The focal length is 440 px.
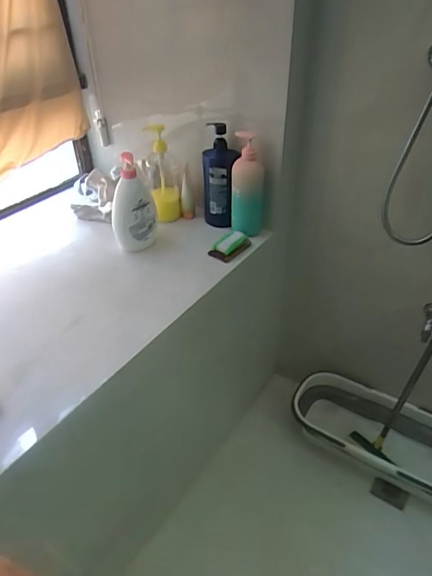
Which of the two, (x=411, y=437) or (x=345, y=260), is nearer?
(x=345, y=260)

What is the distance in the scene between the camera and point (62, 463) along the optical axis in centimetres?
86.4

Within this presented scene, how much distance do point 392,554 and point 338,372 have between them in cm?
54.5

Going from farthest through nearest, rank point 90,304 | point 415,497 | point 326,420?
1. point 326,420
2. point 415,497
3. point 90,304

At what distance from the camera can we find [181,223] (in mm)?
1286

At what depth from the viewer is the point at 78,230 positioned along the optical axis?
4.204 feet

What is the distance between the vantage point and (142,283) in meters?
1.021

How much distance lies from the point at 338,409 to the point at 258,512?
1.423 ft

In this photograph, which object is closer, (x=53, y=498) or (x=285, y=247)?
(x=53, y=498)

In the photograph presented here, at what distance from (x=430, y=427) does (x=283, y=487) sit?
1.649ft

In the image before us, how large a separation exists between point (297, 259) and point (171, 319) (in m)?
0.478

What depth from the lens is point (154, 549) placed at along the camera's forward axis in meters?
1.448

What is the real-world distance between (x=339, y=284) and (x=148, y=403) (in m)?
0.627

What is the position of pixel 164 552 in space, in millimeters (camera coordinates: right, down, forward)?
(-171, 881, 1441)

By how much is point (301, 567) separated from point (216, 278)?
975 mm

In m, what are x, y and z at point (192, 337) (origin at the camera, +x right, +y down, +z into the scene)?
(-0.063, 0.131, 1.165)

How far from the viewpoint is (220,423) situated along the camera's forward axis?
149.9cm

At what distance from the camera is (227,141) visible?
45.21 inches

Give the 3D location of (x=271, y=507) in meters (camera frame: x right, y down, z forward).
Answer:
(0.183, 0.726, 1.433)

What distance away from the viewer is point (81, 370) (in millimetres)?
836

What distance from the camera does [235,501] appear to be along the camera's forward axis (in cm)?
146.7

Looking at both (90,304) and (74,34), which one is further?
(74,34)

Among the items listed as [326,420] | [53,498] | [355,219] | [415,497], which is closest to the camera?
[53,498]
